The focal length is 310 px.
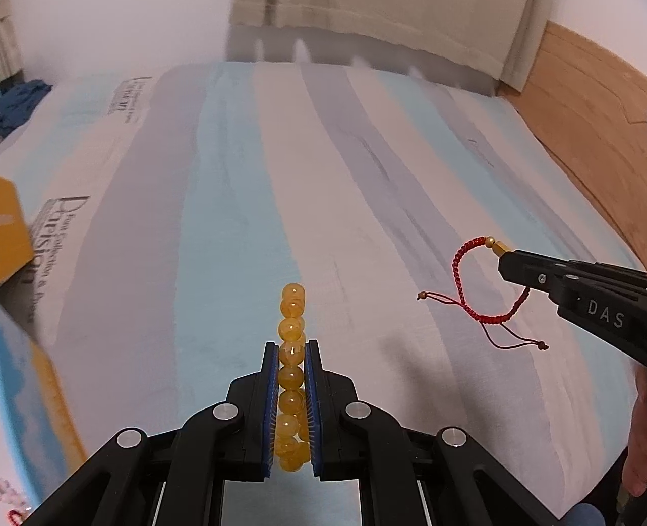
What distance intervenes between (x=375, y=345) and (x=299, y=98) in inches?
27.56

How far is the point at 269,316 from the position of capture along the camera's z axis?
0.322 meters

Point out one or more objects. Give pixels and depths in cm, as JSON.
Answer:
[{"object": "bed", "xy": [394, 200], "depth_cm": 52.3}]

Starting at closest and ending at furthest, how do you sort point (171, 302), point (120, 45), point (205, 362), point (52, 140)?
point (205, 362) < point (171, 302) < point (52, 140) < point (120, 45)

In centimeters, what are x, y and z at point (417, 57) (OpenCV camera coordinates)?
(41.1, -84.8, 103.6)

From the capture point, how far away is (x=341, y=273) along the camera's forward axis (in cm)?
38.3

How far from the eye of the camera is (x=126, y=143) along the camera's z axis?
526 millimetres

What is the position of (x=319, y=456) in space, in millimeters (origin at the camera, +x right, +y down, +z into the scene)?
(0, 46, 63)

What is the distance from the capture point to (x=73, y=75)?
683 mm

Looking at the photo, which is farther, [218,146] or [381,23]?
[381,23]

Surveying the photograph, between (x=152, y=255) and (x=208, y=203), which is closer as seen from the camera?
(x=152, y=255)

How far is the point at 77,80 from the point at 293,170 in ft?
3.003

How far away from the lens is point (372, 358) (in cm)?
31.1

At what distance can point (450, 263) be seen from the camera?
17.24 inches

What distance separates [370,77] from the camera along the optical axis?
92.9cm

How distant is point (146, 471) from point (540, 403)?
439 millimetres

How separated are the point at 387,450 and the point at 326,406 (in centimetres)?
2.3

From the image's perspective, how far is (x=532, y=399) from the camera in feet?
1.012
